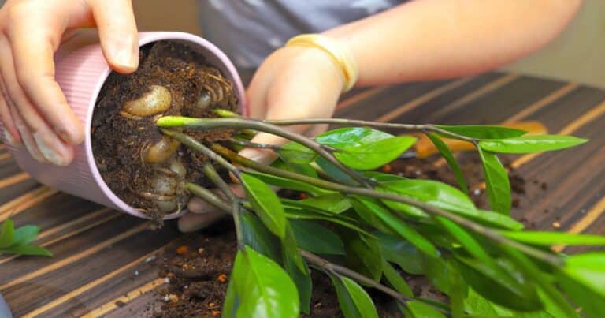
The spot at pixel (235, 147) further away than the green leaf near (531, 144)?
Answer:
Yes.
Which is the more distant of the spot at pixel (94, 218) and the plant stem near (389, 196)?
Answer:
The spot at pixel (94, 218).
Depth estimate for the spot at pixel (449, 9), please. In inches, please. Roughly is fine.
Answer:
43 in.
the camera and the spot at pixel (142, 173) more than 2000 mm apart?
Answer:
No.
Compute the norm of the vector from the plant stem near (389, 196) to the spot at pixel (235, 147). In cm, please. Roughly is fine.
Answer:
24 cm.
